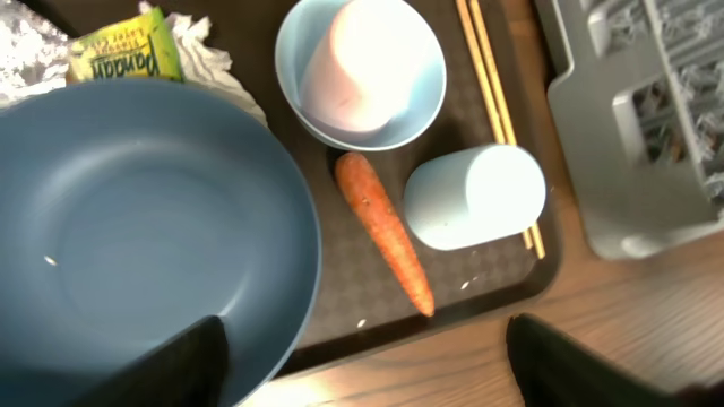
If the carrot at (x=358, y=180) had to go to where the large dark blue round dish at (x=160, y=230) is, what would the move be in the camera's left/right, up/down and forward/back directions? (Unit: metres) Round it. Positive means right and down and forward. (-0.13, 0.03, -0.01)
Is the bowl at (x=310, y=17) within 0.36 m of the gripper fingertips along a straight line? Yes
